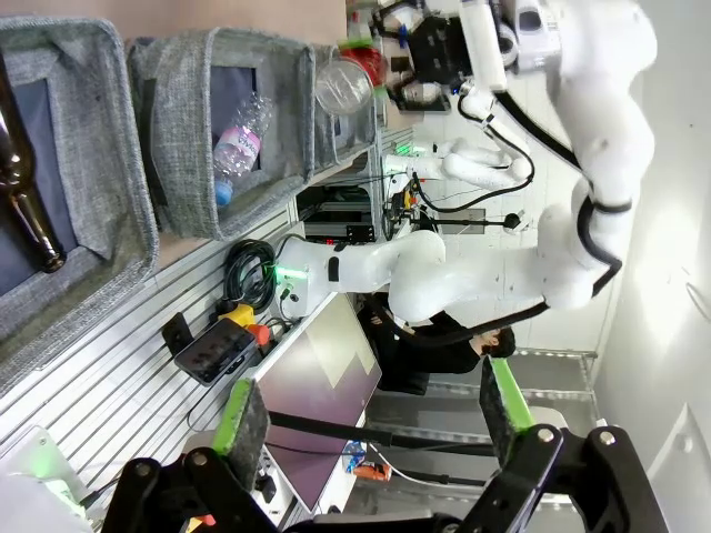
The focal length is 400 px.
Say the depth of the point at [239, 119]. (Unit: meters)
Roughly 0.532 meters from the viewpoint.

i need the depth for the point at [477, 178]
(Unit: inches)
Looks like 75.4 inches.

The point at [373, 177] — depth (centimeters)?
The point at [373, 177] sits about 186.7 centimeters away.

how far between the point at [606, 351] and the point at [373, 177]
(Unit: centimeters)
About 305.4 centimeters.

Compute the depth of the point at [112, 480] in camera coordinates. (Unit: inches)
Roughly 18.5 inches.

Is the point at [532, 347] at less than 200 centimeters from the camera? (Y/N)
N

